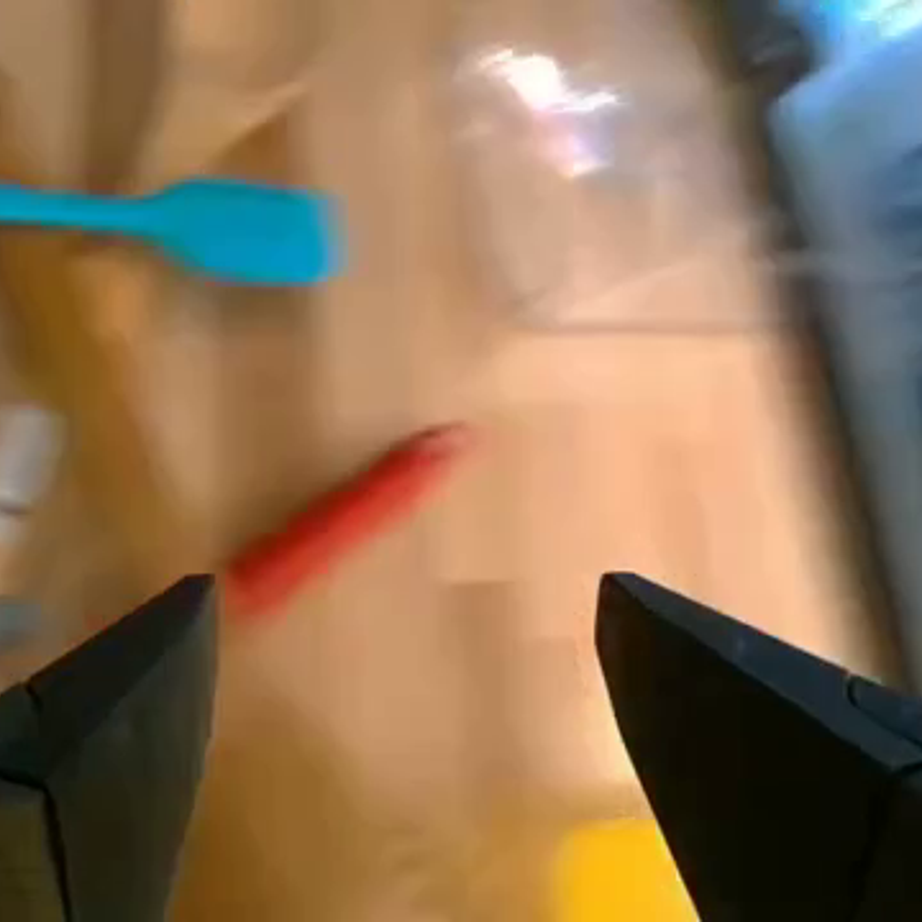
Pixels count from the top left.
<question>I need to point straight at the blue spatula at (x=252, y=231). How much left/right, how much up/down in cm?</question>
<answer>3.9 cm left and 3.2 cm up.</answer>
<question>How far should I advance the hand so its fingertips are level with the blue spatula at (x=252, y=231) in cm?</question>
<answer>17.9 cm.</answer>
